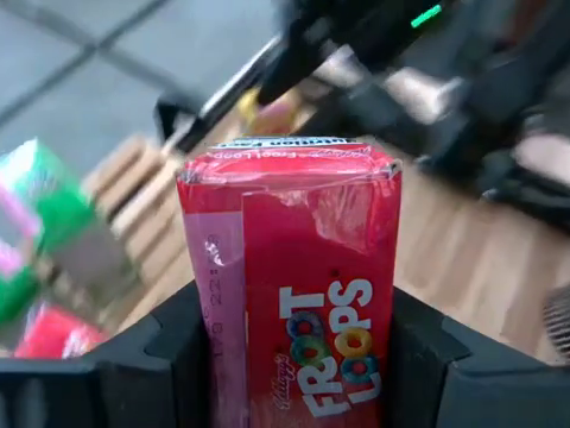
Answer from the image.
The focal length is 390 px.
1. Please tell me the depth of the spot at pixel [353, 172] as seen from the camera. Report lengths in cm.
roughly 6.5cm
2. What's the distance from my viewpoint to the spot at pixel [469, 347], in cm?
roughly 6.4cm
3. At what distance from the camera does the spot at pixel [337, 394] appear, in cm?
roughly 7.3cm
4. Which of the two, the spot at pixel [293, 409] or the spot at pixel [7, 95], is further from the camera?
the spot at pixel [7, 95]
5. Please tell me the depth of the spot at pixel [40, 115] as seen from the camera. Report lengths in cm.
roughly 170.1cm
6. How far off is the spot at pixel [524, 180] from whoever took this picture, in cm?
roughly 61.6cm
